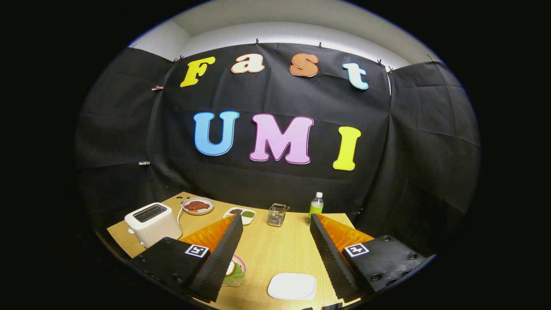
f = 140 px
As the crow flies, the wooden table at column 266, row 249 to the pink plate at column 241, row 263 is 13 cm.
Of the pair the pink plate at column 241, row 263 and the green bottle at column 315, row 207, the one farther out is the green bottle.
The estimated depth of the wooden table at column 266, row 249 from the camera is 45 cm.
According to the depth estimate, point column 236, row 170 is 87 cm from the camera.
